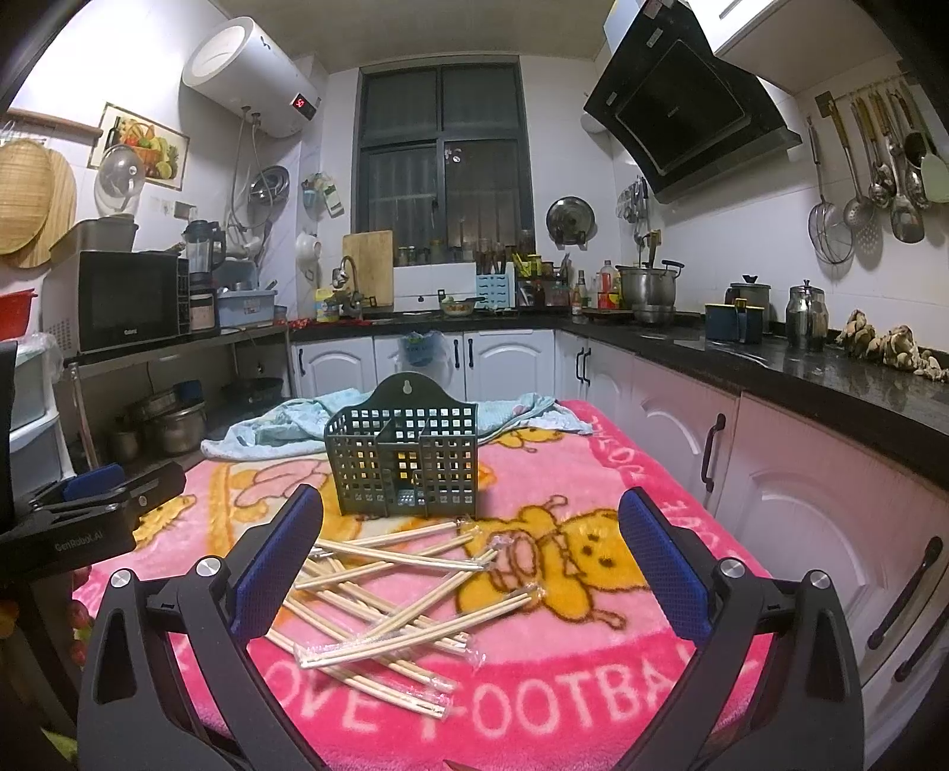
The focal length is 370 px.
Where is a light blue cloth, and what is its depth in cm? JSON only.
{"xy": [291, 429], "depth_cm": 64.9}
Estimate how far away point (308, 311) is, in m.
2.00
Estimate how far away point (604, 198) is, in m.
1.94
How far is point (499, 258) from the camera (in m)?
2.09
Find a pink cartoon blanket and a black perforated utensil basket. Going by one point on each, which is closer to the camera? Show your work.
Pink cartoon blanket: at (575, 673), depth: about 19.3 cm
Black perforated utensil basket: at (403, 451), depth: about 39.8 cm
Compare the depths: 19.3 < 39.8
Closer to the camera: pink cartoon blanket
